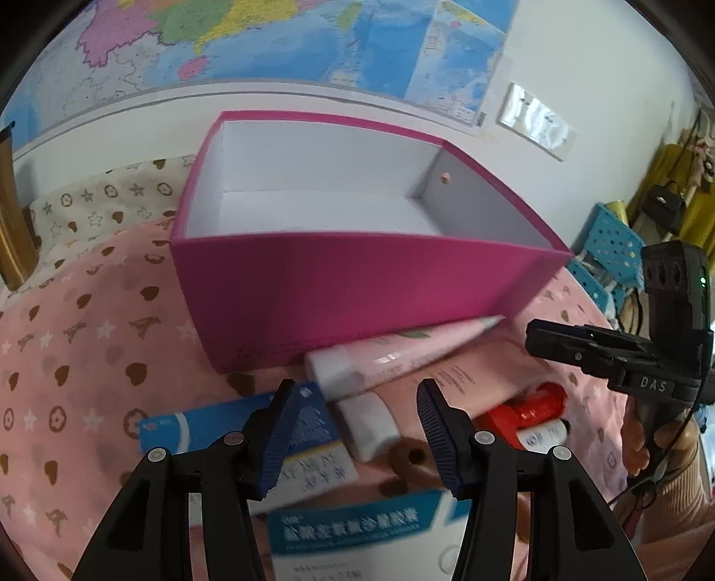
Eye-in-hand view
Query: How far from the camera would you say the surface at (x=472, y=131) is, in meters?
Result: 0.347 m
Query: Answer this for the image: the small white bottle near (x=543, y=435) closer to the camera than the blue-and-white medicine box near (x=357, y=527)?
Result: no
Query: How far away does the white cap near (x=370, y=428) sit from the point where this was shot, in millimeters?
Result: 138 mm
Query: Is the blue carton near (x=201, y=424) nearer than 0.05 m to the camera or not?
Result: no
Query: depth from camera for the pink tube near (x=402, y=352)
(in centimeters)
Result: 17.0 cm
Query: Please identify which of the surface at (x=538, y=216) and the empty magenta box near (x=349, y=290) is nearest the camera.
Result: the empty magenta box near (x=349, y=290)
